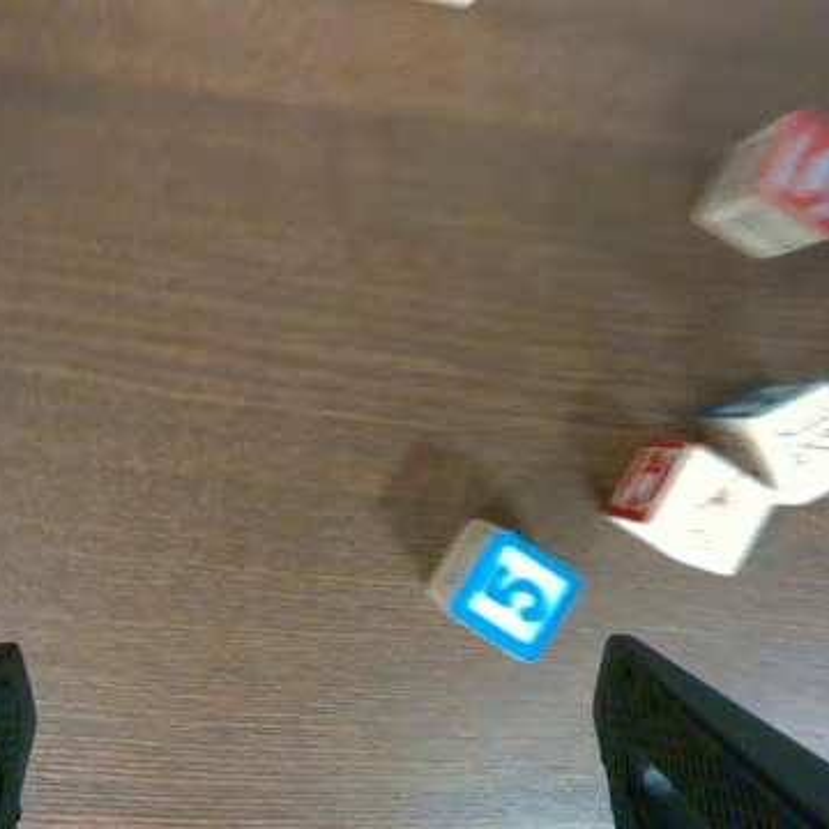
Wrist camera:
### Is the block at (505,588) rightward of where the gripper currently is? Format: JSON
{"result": true}

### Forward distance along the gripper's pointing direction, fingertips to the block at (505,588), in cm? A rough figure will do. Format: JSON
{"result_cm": 10}

